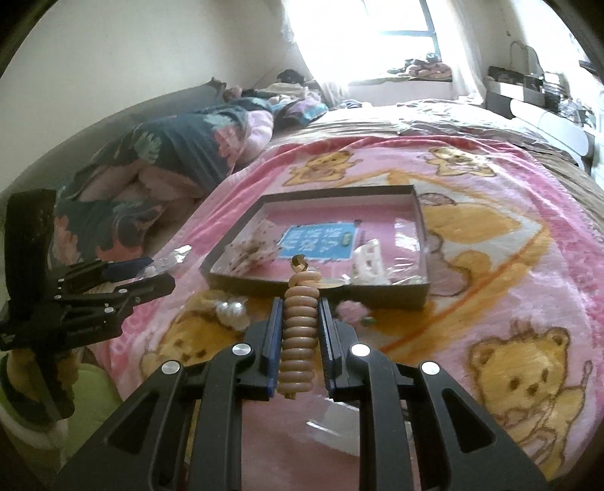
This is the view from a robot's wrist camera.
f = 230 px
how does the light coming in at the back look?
very bright and overexposed
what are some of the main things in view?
bed, bear blanket, open box, grippers, window
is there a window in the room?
yes, at the back
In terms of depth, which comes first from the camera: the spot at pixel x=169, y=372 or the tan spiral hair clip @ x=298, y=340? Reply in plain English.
Between the tan spiral hair clip @ x=298, y=340 and the spot at pixel x=169, y=372, the nearer to the camera turns out to be the spot at pixel x=169, y=372.
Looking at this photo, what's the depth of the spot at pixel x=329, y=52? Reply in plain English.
The distance from the camera to the spot at pixel x=329, y=52 comes out to 1994 mm.
